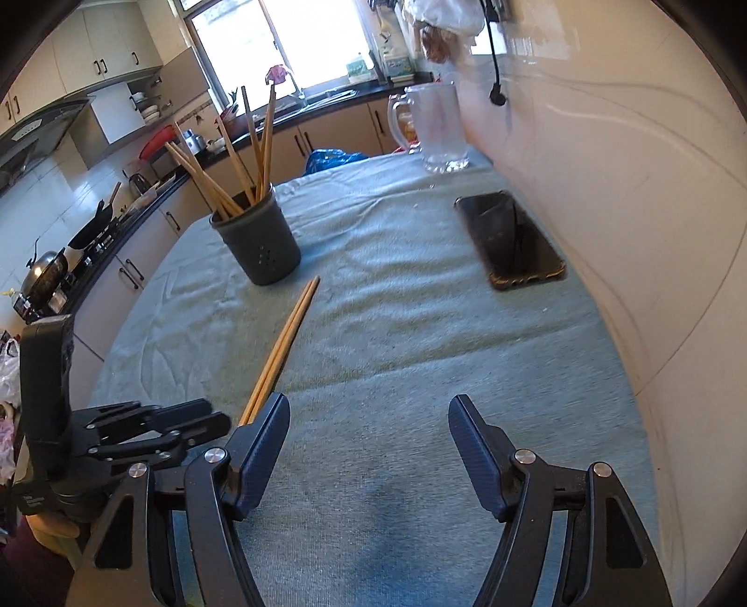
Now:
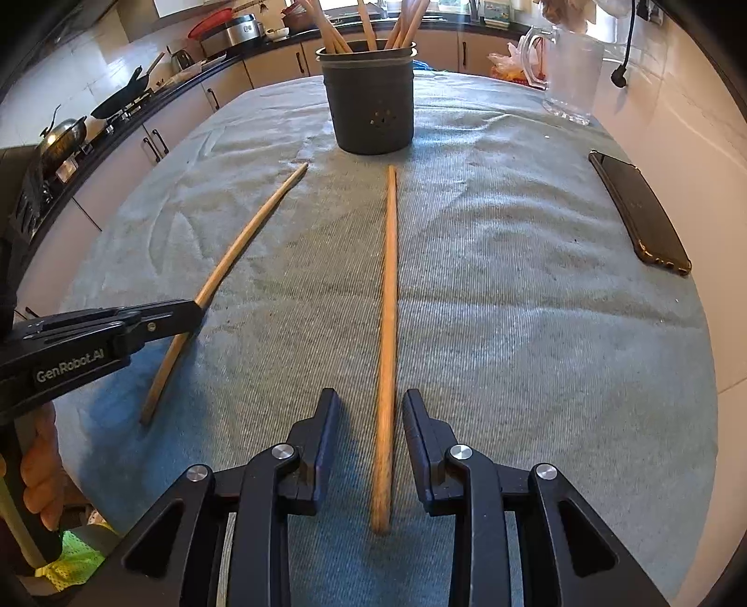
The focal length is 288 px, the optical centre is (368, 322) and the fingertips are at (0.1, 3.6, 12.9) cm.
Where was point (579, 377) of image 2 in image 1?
[407, 419]
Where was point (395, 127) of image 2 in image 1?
[280, 259]
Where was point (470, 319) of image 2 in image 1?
[324, 397]
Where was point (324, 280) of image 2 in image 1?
[242, 389]
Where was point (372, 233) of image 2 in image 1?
[267, 351]
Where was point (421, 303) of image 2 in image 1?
[295, 393]
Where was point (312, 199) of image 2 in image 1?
[234, 331]
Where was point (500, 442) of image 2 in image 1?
[345, 473]
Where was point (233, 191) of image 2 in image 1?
[188, 332]
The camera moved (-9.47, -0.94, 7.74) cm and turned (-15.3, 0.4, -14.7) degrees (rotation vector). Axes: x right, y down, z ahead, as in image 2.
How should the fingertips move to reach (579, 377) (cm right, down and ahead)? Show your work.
Same point in image 1: (407, 419)
Lens distortion: too large to triangulate
Estimated depth ≈ 11.9 cm
Right of the camera ≈ 11.1 cm
Down from the camera ≈ 2.9 cm
Offset = (right, down, depth) - fingertips = (11.1, 2.9, 11.9) - (0.1, 3.6, 12.9) = (11.0, -0.7, -1.0) cm
Is that point where the fingertips would close? no
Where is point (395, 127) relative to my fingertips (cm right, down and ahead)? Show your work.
Same point in image 1: (280, 259)
Lens distortion: too large to triangulate
Estimated depth ≈ 20.2 cm
Right of the camera ≈ 2.3 cm
Down from the camera ≈ -16.6 cm
Offset = (right, down, depth) - fingertips = (2.3, -16.6, 20.2) - (0.1, 3.6, 12.9) = (2.2, -20.2, 7.3) cm
Is that point where the fingertips would close? no
